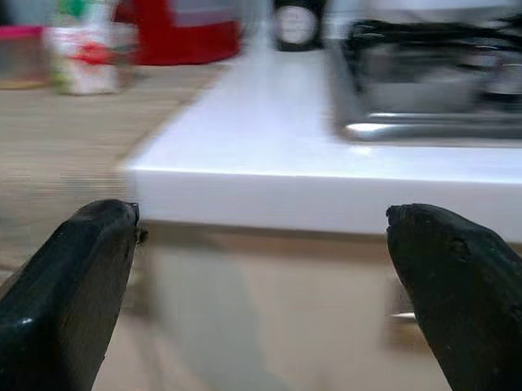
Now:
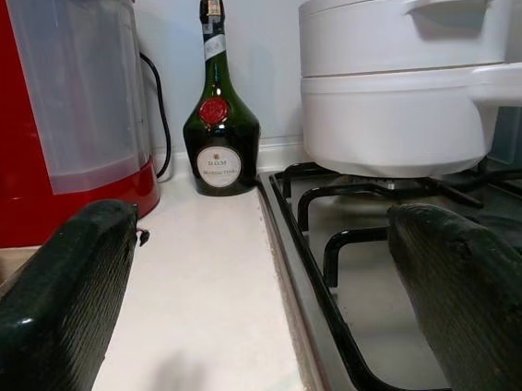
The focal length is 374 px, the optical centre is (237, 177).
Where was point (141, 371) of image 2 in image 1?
[242, 93]
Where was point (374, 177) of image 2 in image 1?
[416, 24]
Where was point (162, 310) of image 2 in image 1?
[252, 82]
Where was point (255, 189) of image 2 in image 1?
[322, 49]
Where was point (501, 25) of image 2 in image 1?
out of view
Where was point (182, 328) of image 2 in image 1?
[264, 86]
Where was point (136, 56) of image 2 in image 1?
out of view
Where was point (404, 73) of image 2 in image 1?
out of view
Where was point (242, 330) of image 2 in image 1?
[301, 87]
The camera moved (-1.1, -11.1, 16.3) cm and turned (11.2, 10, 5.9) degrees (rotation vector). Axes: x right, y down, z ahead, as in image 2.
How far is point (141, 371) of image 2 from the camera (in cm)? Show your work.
Match in image 1: (242, 93)
Lens distortion: small
With the camera's turn undone = (242, 93) rotated by (-11.2, -10, -5.9) degrees = (172, 170)
Shift in y = 170 − 371 = -201 px
Pixels from centre = 170 − 177 = -7 px
Depth = (focal length × move down − pixels from centre × move ahead) / shift = (374 × (-11.1) − (-7) × 16.3) / (-201) = (-4151.4 − (-114.1)) / (-201) = -4037.3 / (-201) = 20.1 cm
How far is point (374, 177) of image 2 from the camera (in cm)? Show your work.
Match in image 1: (416, 24)
Lens distortion: small
With the camera's turn undone = (416, 24) rotated by (-11.2, -10, -5.9) degrees = (323, 98)
Shift in y = 98 − 177 = -79 px
Pixels from centre = 98 − 177 = -79 px
Depth = (focal length × move down − pixels from centre × move ahead) / shift = (374 × (-11.1) − (-79) × 16.3) / (-79) = (-4151.4 − (-1287.7)) / (-79) = -2863.7 / (-79) = 36.2 cm
